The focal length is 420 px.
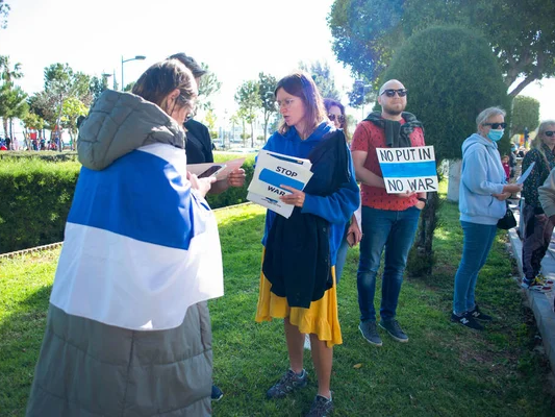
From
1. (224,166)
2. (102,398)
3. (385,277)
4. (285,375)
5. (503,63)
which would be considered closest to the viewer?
(102,398)

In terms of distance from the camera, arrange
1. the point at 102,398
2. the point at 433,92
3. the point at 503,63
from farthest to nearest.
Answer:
the point at 503,63 → the point at 433,92 → the point at 102,398

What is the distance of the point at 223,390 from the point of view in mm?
3088

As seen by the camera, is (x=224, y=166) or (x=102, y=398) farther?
(x=224, y=166)

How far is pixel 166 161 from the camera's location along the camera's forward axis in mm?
1640

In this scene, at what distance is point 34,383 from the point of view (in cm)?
174

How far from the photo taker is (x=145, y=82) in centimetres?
180

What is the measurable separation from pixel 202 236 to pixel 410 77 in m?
4.70

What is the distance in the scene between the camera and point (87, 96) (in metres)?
45.0

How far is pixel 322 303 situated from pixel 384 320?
1662 mm

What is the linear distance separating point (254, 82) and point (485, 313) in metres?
49.7

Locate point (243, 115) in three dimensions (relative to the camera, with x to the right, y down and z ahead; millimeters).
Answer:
(-4276, -11555, 51947)

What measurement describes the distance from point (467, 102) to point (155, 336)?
506cm

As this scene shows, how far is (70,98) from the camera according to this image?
123 ft

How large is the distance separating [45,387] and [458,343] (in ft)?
11.8

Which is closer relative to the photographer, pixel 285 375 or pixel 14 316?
pixel 285 375

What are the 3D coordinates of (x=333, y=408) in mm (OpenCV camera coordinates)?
(382, 1360, 2880)

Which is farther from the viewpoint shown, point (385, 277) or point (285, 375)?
point (385, 277)

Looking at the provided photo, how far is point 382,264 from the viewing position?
257 inches

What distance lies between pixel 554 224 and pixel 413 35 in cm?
307

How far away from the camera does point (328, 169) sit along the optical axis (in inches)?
102

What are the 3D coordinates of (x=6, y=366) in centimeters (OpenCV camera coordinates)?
(-209, 122, 317)

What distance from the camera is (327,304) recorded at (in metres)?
2.73
